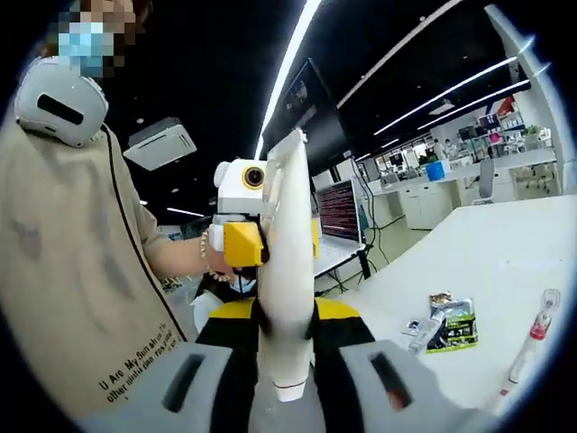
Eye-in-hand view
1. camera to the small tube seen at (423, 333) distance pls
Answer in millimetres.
247mm.
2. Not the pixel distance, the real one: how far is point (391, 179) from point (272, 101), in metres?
Best guess: 3.488m.
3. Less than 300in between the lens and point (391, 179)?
yep
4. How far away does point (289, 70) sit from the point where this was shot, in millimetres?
Maybe 1710mm.
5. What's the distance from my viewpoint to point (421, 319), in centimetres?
About 31.3cm from the camera.
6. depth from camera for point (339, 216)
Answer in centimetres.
I'd say 74.4cm.
